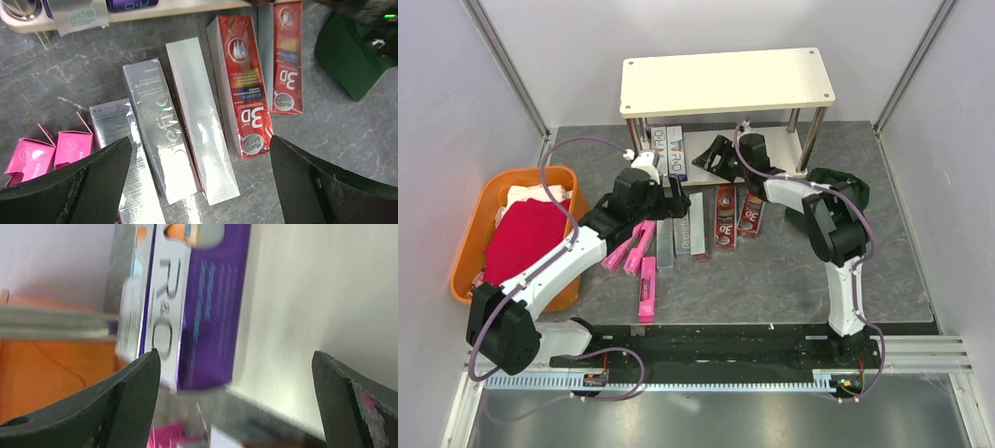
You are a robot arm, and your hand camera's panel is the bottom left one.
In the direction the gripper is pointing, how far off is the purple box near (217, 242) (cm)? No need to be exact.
8 centimetres
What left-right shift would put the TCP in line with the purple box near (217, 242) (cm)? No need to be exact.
left 1 centimetre
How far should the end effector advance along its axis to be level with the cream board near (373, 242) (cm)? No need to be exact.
4 centimetres
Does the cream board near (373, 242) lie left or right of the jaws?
right
